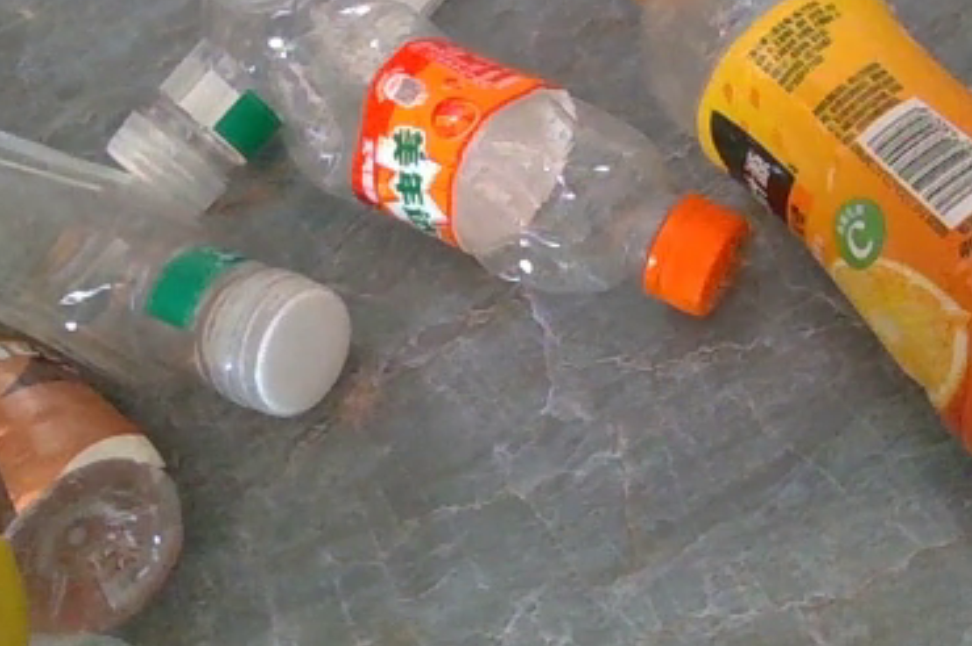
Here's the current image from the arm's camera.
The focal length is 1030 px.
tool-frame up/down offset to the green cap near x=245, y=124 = 5.9 cm down
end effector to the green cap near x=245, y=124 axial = 25.8 cm
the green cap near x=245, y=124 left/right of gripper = Left
